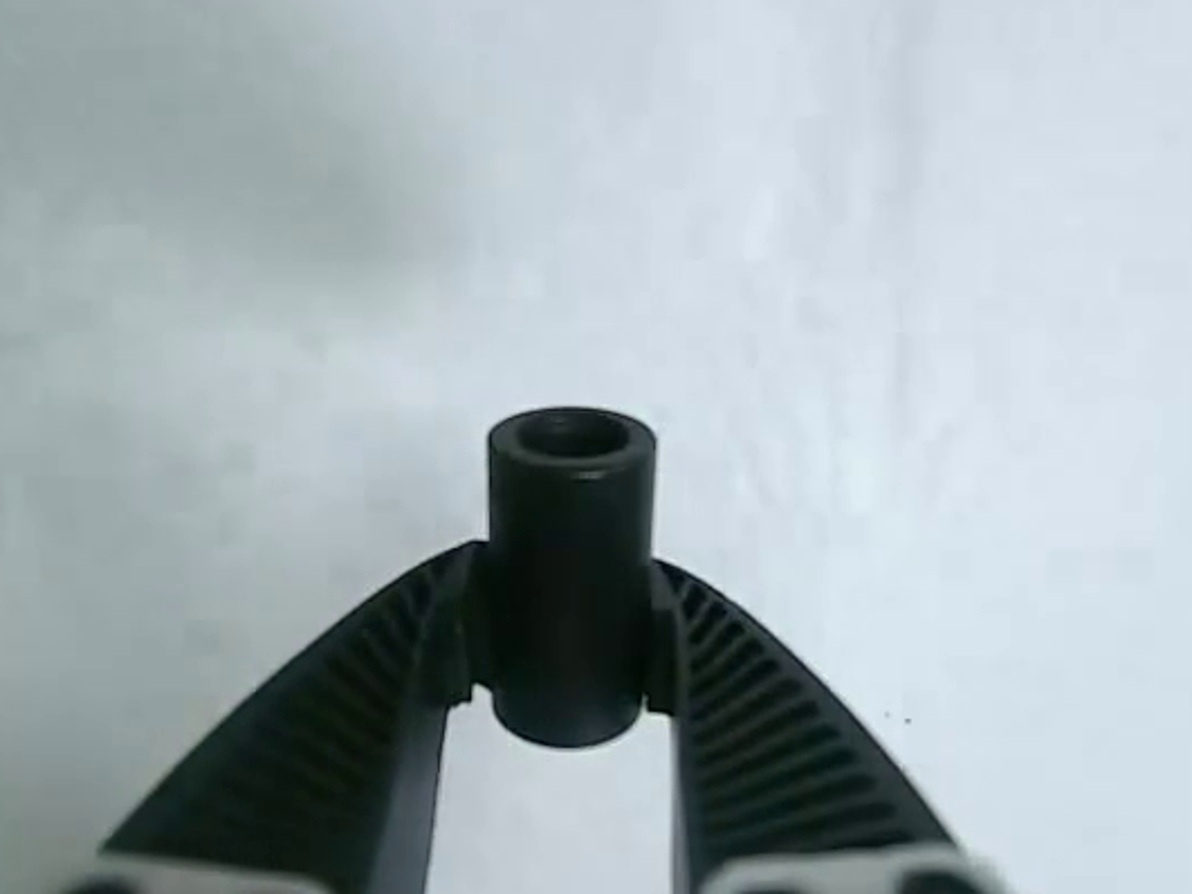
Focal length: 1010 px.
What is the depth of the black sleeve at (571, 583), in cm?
12.5
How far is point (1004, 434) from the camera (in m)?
0.181
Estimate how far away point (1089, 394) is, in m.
0.177
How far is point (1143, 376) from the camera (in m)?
0.175
